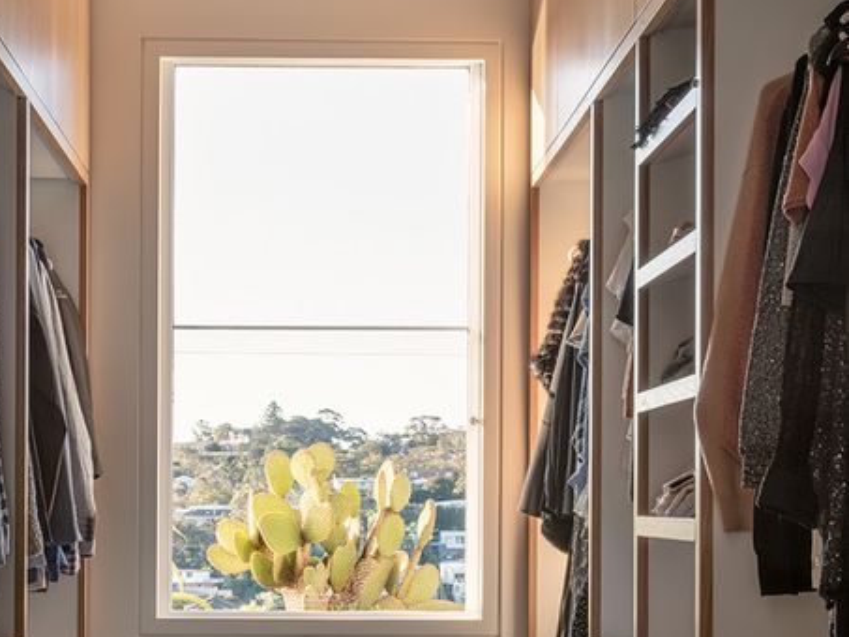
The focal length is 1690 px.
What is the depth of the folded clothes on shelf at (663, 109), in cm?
275.6
